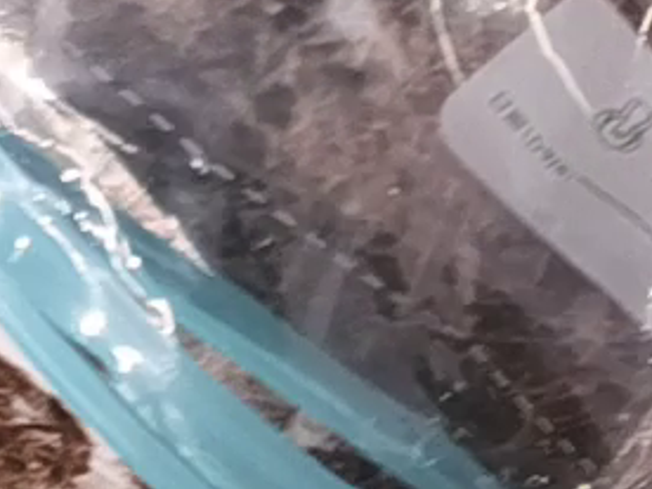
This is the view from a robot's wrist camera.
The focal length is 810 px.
Tell me the distance from the viewpoint to point (520,230). Report lengths in m. Reply in plain English.
Answer:
The range from the camera to point (520,230) is 0.102m.
Is point (159,48) in excess of 0.14m from the lens?
Answer:
Nope
What is the Euclidean distance between point (546,284) and point (506,414) (m)? Reply in plain English.
Answer:
Point (506,414) lies at a distance from point (546,284) of about 0.020m.
What depth does the camera see point (506,414) at (m)? Reply in plain English.
Answer:
The depth of point (506,414) is 0.109m.
If you stretched a string from point (419,175) straight to point (650,17), how long would it be (m)? Reply in plain English.
Answer:
Point (419,175) and point (650,17) sit about 0.036m from each other.
How far away does point (419,175) sit from the point where this was shot (m)? Reply in plain English.
Answer:
The depth of point (419,175) is 0.102m.
What distance is point (546,284) from the camera at (m)? Reply in plain English.
Answer:
Along the camera's viewing axis, point (546,284) is 0.103m out.
